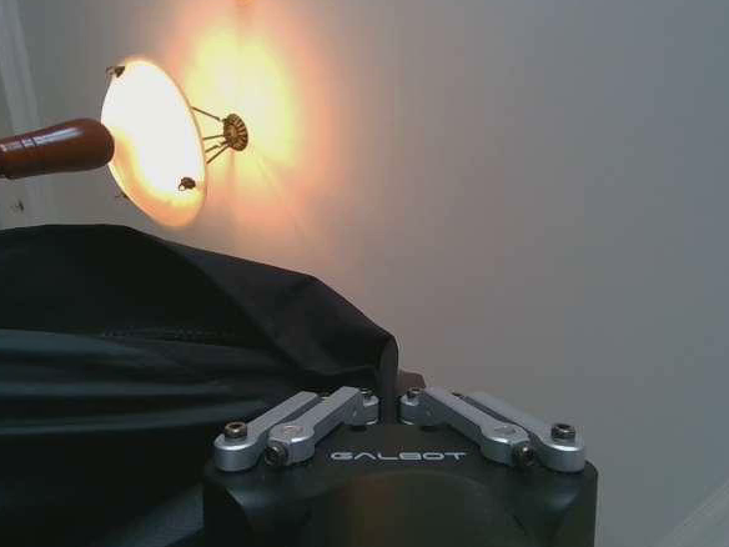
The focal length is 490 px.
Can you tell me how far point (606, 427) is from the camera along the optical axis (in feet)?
4.570

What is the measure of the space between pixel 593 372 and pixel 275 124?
1323 mm

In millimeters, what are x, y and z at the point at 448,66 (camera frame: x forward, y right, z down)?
(1297, 224, -551)

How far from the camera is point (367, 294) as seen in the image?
5.873ft

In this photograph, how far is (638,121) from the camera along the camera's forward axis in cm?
108.1

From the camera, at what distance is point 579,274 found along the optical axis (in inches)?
50.51

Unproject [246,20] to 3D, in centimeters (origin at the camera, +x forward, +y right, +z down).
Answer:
(166.8, -40.8, -87.5)

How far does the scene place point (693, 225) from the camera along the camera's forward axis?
1.088 m

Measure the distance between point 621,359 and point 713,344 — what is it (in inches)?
8.38

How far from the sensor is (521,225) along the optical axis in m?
1.333

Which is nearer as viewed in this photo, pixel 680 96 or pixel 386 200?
pixel 680 96

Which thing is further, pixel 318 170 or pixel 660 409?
pixel 318 170

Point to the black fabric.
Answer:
[115, 341]

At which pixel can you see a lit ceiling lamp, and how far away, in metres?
(159, 142), 1.563 metres

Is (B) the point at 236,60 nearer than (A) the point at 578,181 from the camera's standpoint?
No

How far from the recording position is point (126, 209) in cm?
274.7

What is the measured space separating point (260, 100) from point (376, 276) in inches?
30.24

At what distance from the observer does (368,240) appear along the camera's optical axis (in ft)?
5.543

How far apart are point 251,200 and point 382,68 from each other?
0.849 meters
